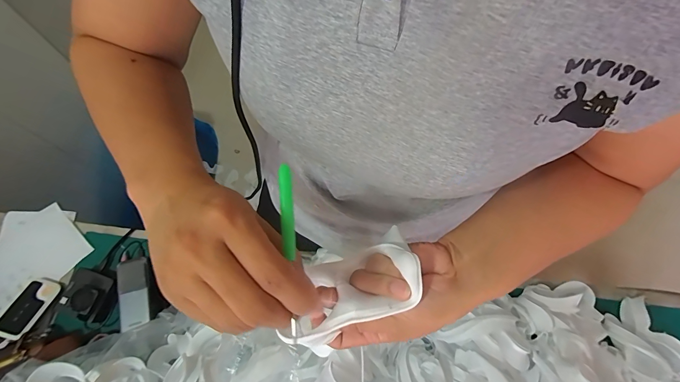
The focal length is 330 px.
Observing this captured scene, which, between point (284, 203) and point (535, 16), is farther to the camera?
point (284, 203)

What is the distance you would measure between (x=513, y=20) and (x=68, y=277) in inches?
30.71

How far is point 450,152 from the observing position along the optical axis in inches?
7.93

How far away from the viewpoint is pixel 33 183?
1092 mm

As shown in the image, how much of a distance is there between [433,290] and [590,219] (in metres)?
0.168

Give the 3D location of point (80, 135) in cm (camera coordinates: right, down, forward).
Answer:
(-100.4, -21.4, 126.0)

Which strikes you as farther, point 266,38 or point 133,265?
point 133,265

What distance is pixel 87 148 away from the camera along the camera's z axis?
1276 millimetres

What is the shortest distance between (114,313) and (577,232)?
2.300 ft

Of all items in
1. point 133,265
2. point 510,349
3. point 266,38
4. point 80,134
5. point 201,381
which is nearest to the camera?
point 266,38

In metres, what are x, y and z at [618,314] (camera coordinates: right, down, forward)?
(0.542, 0.241, 0.632)

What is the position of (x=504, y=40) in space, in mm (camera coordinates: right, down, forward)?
(79, -72, 156)

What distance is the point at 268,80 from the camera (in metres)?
0.217

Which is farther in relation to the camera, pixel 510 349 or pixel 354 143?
pixel 510 349

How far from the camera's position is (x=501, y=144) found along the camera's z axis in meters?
0.192

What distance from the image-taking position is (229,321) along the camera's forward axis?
0.576 ft

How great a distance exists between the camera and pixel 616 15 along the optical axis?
144 mm

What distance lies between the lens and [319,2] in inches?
6.77

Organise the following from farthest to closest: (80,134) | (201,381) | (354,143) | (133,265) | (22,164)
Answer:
(80,134), (22,164), (133,265), (201,381), (354,143)

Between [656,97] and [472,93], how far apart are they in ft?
0.299

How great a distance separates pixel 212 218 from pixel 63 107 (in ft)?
4.813

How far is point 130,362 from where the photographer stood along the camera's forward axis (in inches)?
17.50

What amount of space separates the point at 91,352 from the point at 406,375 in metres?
0.459
